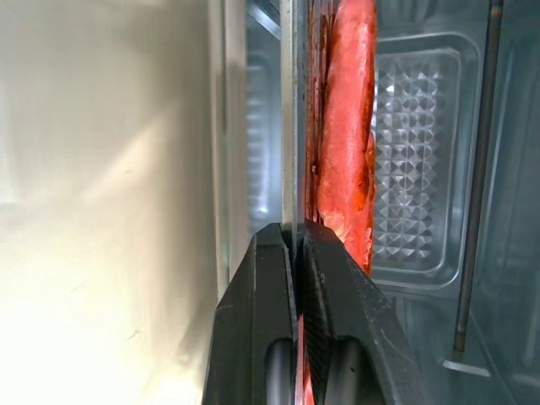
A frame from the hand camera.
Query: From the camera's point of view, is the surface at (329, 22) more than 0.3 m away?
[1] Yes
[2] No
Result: 2
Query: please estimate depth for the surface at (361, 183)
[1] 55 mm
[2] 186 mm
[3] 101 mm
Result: 3
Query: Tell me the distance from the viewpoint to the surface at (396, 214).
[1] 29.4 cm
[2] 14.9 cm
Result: 1
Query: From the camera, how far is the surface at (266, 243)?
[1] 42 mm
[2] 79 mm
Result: 2
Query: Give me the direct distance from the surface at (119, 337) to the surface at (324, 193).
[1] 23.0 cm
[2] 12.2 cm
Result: 2
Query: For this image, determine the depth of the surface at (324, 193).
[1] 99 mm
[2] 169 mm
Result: 1
